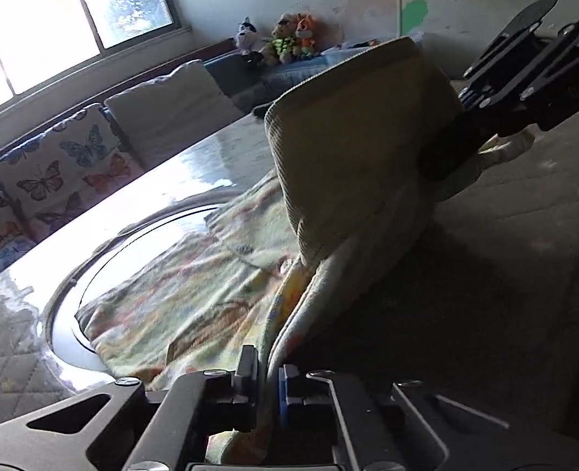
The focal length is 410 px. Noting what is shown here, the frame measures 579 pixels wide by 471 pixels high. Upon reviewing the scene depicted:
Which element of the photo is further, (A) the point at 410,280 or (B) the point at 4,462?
(A) the point at 410,280

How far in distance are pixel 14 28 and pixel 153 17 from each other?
3.472ft

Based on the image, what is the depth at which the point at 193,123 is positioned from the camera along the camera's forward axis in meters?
1.95

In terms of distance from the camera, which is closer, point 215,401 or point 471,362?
point 215,401

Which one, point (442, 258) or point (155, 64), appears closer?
point (442, 258)

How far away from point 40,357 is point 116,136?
1685 millimetres

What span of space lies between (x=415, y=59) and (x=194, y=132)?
6.221 ft

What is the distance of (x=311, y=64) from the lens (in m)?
1.98

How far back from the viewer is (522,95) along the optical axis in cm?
14.5

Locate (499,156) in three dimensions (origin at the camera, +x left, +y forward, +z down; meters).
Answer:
(-0.117, 0.201, -0.045)

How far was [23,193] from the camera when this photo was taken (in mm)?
1507

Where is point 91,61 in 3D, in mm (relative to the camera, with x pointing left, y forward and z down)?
(1344, 2380, -1225)

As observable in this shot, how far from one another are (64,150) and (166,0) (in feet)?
5.79

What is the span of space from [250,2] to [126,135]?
1184mm

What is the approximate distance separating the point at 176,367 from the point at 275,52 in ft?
7.36

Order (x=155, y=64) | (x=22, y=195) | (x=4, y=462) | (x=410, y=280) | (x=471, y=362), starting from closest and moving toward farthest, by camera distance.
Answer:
(x=4, y=462) → (x=471, y=362) → (x=410, y=280) → (x=22, y=195) → (x=155, y=64)

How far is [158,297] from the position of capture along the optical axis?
349mm

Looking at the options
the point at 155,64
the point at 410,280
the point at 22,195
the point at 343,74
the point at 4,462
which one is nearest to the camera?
the point at 4,462

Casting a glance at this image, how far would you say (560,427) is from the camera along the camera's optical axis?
0.505ft

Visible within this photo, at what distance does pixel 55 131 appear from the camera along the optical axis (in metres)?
1.58

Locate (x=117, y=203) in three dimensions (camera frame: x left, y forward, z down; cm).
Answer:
(27.9, 62.0, -5.4)

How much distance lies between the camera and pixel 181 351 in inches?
10.92

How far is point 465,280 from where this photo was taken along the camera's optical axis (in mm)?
264
